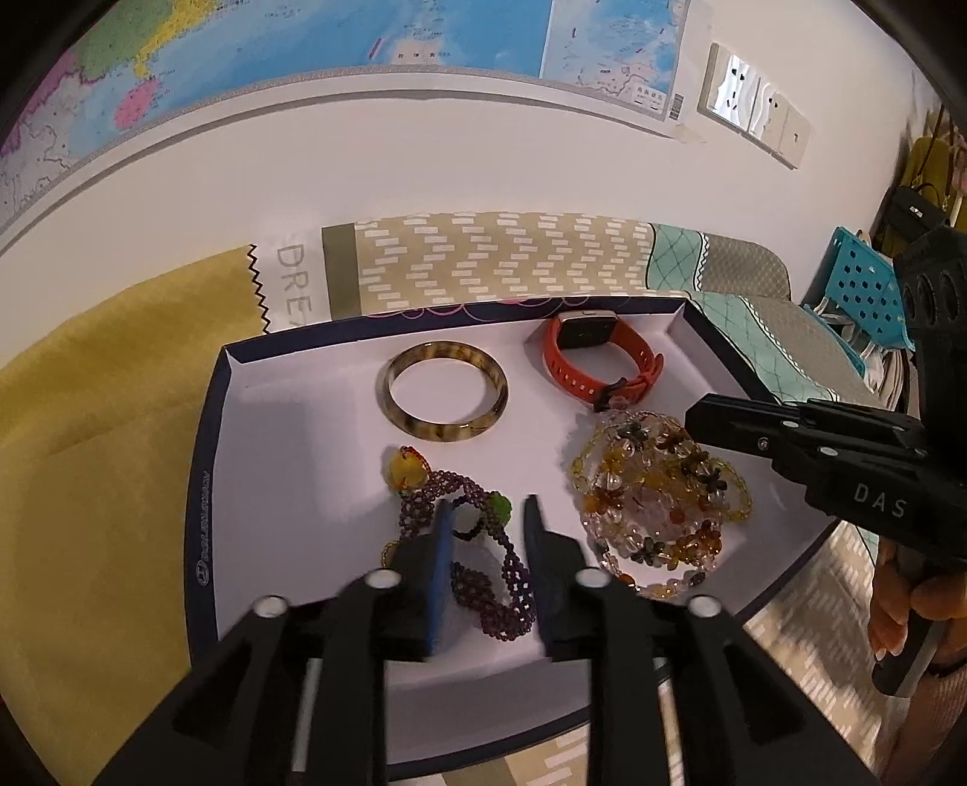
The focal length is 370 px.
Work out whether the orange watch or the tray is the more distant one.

The orange watch

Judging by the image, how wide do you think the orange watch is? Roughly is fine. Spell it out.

Seven centimetres

